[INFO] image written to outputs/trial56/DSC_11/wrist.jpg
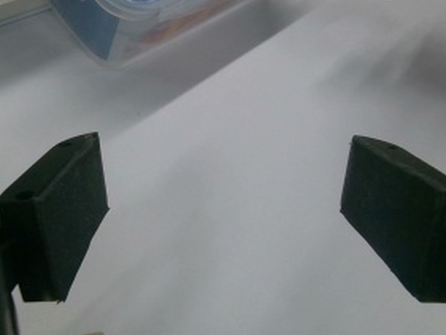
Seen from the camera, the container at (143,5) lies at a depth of 168 mm.
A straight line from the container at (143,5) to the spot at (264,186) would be 115 mm long.
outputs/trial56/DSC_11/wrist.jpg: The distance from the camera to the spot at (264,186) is 198 mm.
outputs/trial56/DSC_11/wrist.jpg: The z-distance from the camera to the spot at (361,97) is 266 mm.
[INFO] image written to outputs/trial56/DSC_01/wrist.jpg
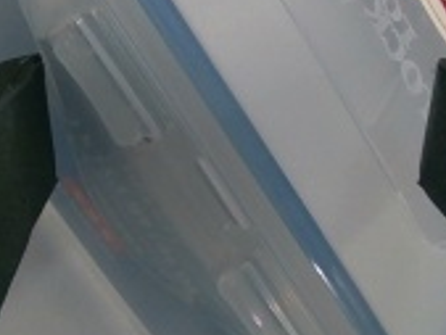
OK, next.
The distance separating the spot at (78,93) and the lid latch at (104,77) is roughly 5 mm.
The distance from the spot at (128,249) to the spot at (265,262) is 42 mm.
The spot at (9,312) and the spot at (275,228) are 65 mm apart.
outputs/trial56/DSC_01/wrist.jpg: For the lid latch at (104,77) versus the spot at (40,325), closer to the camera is the lid latch at (104,77).
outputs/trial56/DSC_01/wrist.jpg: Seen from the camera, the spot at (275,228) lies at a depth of 86 mm.
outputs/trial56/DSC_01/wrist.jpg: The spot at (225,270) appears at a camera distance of 95 mm.
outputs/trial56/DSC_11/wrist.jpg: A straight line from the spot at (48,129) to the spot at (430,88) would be 300 mm long.
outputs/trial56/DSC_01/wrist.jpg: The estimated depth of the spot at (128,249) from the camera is 122 mm.
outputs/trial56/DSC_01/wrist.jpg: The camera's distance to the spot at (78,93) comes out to 78 mm.
